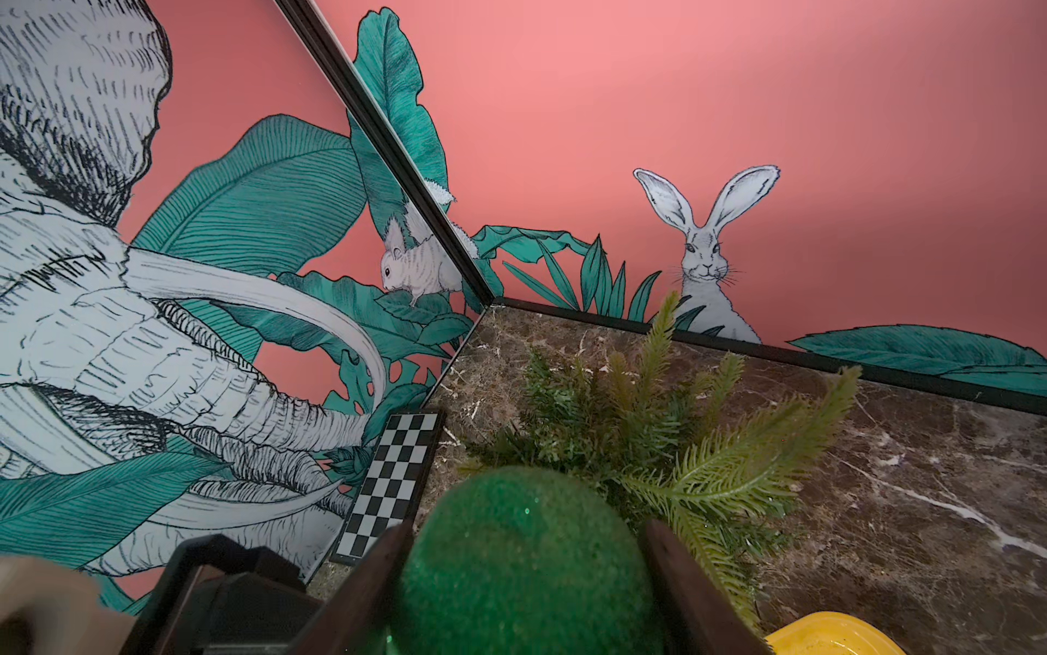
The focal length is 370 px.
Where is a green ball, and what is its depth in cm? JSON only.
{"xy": [525, 569], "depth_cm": 6.8}
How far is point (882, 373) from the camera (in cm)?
50.6
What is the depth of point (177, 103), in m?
0.488
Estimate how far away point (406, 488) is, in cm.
68.0
